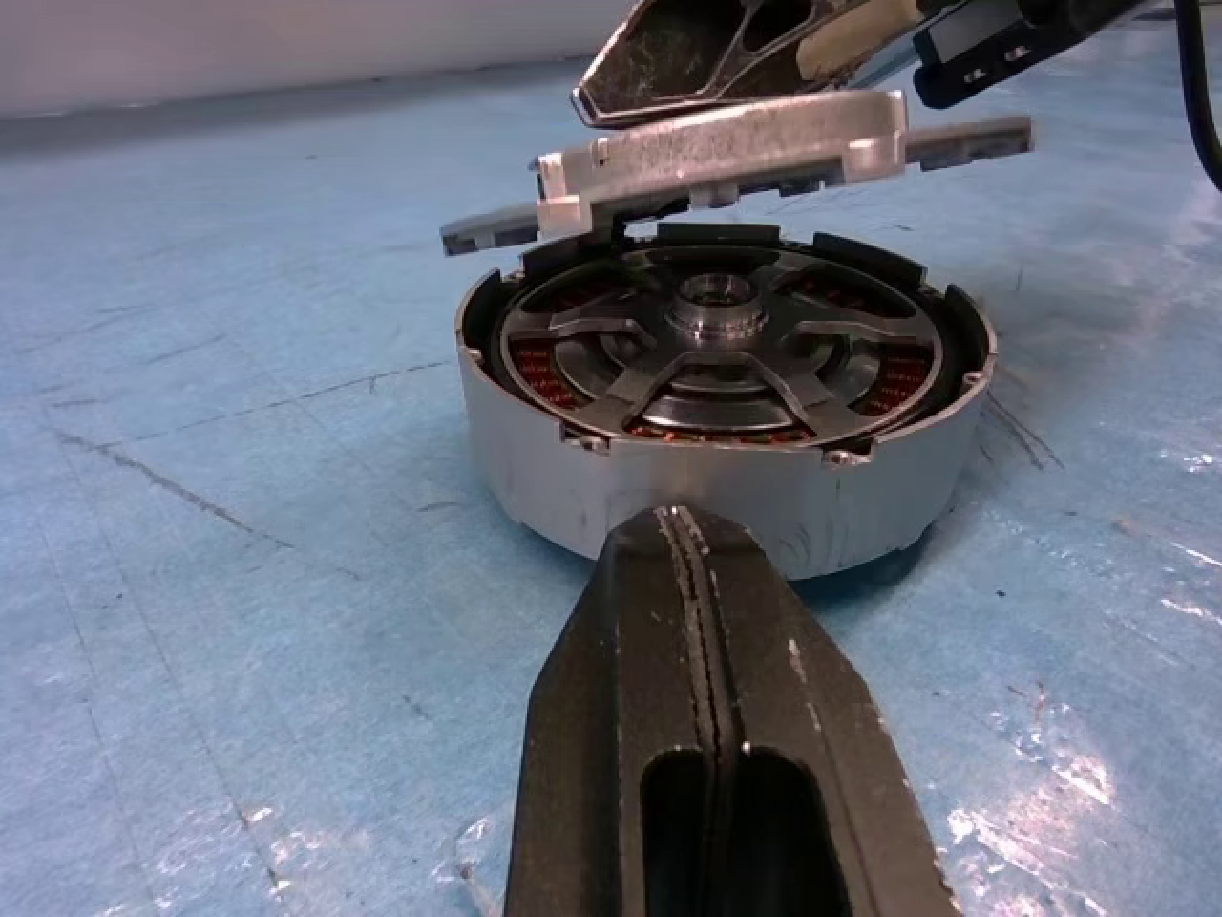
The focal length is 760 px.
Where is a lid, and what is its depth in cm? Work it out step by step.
Location: (724, 149)
Opposite edges: (723, 110), (739, 198)
Apparent size = √((739 - 723)² + (198 - 110)²) = 89 px
Physical size ≈ 1.1 cm
Depth = focal length · physical size / apparent size = 760 · 1.1 / 89 = 9.4 cm
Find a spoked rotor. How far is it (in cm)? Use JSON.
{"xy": [737, 354], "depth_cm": 12.6}
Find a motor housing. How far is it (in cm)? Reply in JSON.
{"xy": [631, 490], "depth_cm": 10.7}
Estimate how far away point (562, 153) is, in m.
0.102
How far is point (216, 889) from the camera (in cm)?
8.7
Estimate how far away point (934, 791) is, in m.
0.097
